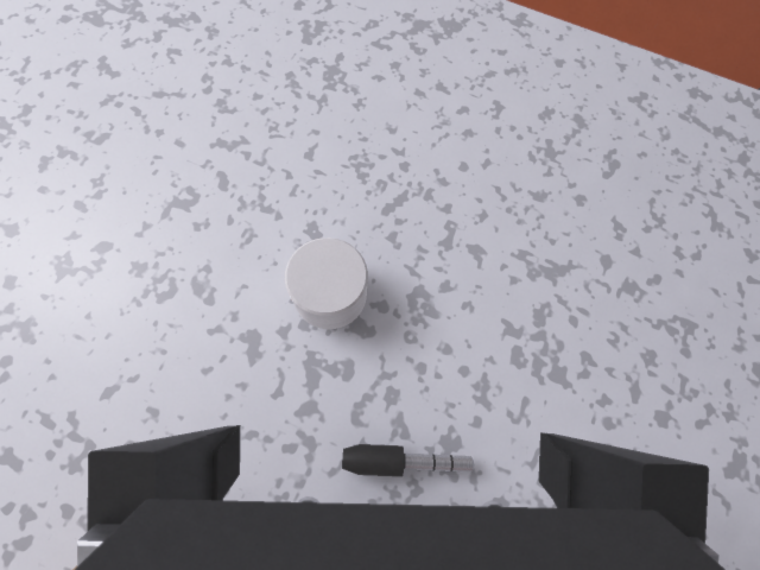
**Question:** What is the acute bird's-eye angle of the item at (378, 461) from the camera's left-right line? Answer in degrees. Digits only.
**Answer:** 2

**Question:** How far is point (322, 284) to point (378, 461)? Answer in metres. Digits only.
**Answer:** 0.076

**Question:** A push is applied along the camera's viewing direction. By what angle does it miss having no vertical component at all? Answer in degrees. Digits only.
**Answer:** 71

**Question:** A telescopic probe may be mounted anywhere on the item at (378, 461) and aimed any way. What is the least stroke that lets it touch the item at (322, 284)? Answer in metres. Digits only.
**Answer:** 0.052

